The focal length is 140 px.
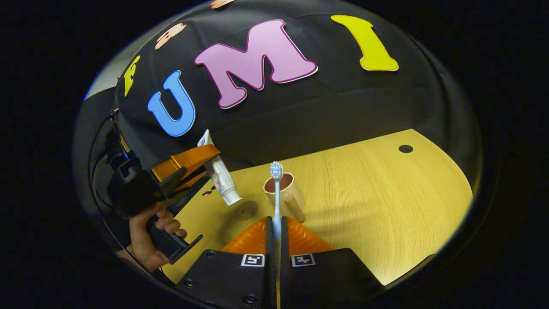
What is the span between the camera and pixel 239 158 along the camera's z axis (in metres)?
0.627

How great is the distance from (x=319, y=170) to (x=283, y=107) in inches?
10.10

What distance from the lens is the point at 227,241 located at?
0.928 feet

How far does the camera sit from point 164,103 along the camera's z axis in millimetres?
431

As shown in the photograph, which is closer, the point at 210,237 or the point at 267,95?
the point at 210,237

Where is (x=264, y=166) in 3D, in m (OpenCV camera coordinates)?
(-0.047, 0.041, 0.625)

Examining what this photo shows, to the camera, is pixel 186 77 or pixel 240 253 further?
pixel 186 77

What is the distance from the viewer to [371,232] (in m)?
0.158

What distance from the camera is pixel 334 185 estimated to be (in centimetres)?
32.1

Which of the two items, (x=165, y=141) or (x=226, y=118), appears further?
(x=165, y=141)

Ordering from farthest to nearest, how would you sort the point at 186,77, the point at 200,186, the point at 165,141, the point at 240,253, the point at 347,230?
the point at 200,186, the point at 165,141, the point at 186,77, the point at 347,230, the point at 240,253

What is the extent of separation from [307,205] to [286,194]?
0.083 metres

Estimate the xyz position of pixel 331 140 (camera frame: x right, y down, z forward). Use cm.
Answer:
(21.0, -7.5, 47.8)

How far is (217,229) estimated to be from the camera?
13.50 inches

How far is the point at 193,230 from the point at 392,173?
64.9cm

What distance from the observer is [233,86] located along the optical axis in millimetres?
389

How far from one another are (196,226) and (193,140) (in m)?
0.442

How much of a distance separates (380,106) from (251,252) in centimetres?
53.5

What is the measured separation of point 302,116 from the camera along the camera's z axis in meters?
0.433

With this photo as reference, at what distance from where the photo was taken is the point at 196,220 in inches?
16.65

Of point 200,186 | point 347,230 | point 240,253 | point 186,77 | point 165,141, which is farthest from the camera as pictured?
point 200,186

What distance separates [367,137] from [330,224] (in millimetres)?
392

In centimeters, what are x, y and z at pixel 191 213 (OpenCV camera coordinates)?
(-36.8, 28.0, 48.4)
